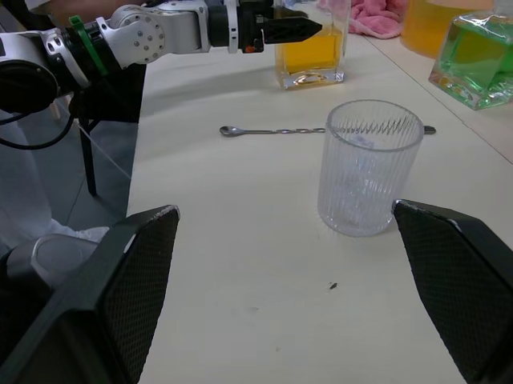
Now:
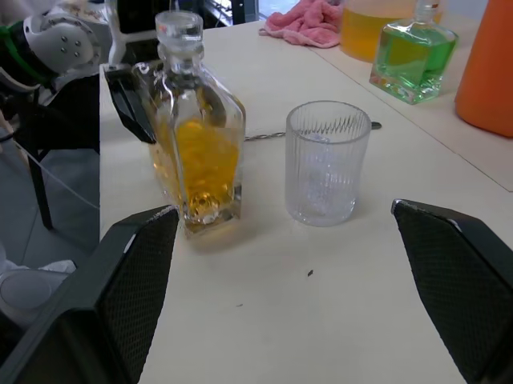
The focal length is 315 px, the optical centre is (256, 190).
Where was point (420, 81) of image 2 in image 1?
[489, 83]
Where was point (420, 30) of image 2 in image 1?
[498, 24]
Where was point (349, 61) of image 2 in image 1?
[408, 55]
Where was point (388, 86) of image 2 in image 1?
[450, 86]
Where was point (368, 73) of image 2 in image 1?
[428, 70]
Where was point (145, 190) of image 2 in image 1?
[175, 173]
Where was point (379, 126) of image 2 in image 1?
[433, 131]
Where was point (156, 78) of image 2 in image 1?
moved
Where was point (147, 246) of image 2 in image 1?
on the gripper
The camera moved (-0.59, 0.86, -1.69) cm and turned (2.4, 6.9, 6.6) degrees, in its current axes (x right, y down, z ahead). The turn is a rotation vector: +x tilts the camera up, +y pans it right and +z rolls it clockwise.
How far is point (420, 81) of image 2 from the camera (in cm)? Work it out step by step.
Match in image 1: (489, 83)
Lens distortion: too large to triangulate
Estimated depth ≈ 42.7 cm
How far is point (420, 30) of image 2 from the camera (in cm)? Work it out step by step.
Match in image 1: (498, 24)
Lens distortion: too large to triangulate
Estimated depth ≈ 41.1 cm
